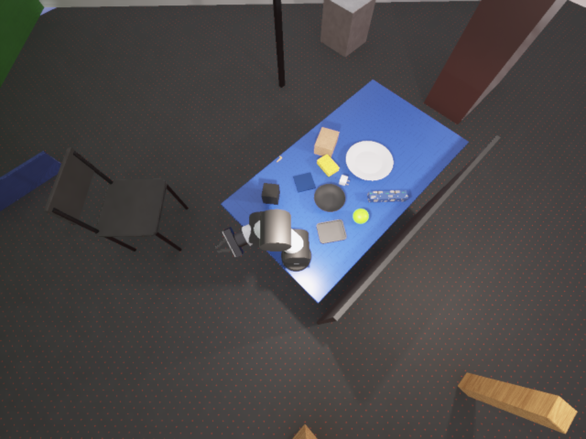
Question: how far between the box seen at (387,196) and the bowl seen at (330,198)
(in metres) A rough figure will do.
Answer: 0.3 meters.

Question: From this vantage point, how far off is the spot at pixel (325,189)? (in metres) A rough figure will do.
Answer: 1.4 meters.

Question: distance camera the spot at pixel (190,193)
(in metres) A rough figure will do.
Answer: 2.4 meters.

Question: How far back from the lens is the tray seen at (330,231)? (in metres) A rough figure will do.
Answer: 1.3 meters.

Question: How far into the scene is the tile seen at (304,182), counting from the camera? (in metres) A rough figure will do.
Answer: 1.4 meters.

